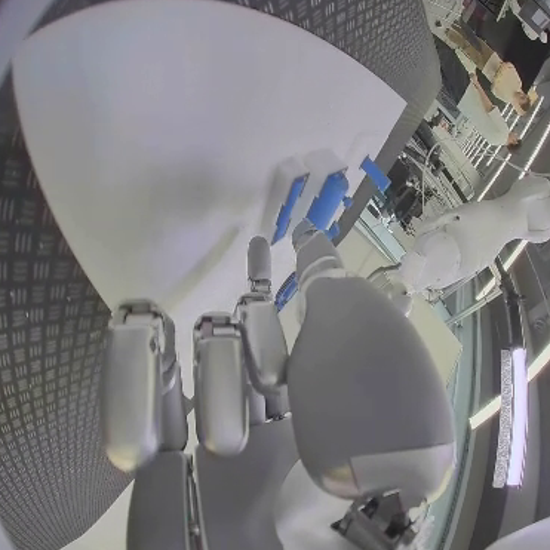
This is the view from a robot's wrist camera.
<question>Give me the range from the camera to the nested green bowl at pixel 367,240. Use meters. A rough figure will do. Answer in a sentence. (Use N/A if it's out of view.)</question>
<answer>N/A</answer>
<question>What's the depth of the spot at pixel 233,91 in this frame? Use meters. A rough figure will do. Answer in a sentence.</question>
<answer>The spot at pixel 233,91 is at a depth of 0.07 m.</answer>
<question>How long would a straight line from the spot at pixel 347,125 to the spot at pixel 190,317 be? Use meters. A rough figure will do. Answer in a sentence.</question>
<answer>As the crow flies, the spot at pixel 347,125 to the spot at pixel 190,317 is 0.19 m.</answer>
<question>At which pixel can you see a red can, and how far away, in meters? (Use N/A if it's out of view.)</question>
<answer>N/A</answer>
